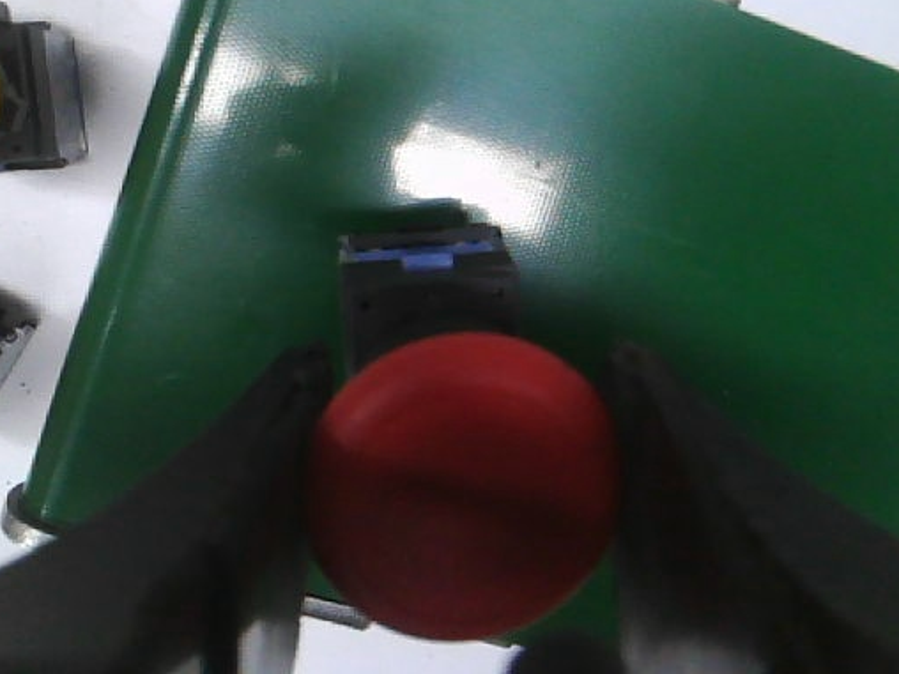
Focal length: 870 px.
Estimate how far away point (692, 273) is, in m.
0.194
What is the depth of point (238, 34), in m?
0.177
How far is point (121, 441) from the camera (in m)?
0.181
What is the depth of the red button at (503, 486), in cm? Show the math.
Real span ≈ 3.6 cm
Opposite edges: (310, 486), (618, 486)
Span in the image = 618 - 310 = 308 px
Depth = focal length × real span / span in the image = 870 × 3.6 / 308 = 10.2 cm
